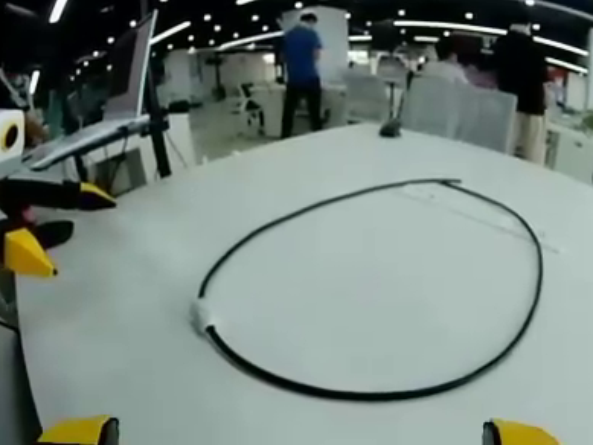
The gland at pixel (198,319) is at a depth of 265 millimeters.
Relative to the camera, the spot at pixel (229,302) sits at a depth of 300 millimeters.
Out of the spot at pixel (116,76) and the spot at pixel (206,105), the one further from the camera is the spot at pixel (206,105).
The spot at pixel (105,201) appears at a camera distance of 316 millimeters.
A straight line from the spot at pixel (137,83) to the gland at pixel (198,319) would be 553 millimeters long.
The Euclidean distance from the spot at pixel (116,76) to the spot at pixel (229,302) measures 721 millimeters.
